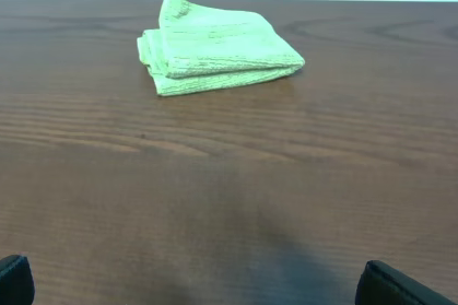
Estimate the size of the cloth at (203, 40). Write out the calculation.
Physical size ≈ 15.3 cm
Opposite edges: (139, 50), (273, 31)
Size in pixels = sqrt((273 - 139)^2 + (50 - 31)^2) = 135 px
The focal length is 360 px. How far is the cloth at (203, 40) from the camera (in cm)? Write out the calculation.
Depth = focal length * physical size / size in pixels = 360 * 15.3 / 135 = 40.8 cm
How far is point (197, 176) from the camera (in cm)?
29.5
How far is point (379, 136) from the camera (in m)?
0.322
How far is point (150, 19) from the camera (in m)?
0.514
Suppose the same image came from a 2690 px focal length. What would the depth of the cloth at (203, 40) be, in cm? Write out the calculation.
Depth = focal length * physical size / size in pixels = 2690 * 15.3 / 135 = 304.9 cm
